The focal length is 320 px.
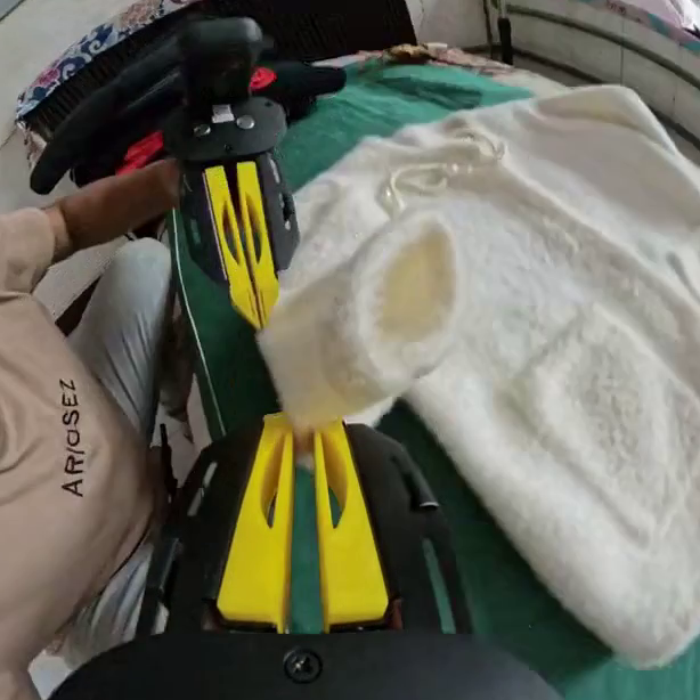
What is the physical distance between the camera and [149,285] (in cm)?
40.6

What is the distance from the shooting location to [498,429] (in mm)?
222

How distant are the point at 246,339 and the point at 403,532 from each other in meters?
0.294

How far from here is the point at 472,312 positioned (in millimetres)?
279

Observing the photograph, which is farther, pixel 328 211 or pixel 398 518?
pixel 328 211

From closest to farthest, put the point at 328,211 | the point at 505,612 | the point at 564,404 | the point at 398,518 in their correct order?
1. the point at 398,518
2. the point at 505,612
3. the point at 564,404
4. the point at 328,211

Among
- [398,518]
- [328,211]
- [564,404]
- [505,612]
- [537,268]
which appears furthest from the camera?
[328,211]

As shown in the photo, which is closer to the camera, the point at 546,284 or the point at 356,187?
the point at 546,284

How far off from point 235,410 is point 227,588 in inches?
9.93

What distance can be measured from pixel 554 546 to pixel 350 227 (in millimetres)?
363

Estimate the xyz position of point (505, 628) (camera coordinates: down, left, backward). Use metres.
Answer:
(0.189, -0.122, -0.158)

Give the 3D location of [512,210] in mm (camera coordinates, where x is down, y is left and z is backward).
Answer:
(-165, -185, -334)

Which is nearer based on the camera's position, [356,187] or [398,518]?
[398,518]

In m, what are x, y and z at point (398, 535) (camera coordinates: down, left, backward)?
(0.043, -0.013, -0.068)

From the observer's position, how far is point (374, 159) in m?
0.418

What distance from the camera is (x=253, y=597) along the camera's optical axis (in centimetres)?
5.0

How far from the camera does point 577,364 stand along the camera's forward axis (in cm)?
22.9

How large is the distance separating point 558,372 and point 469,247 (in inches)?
5.96

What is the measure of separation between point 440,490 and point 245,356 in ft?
0.739

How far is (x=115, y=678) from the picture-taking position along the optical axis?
2.4 cm

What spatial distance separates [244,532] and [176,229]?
1.854ft

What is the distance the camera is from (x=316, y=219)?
380 millimetres

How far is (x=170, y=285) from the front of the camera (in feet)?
1.405
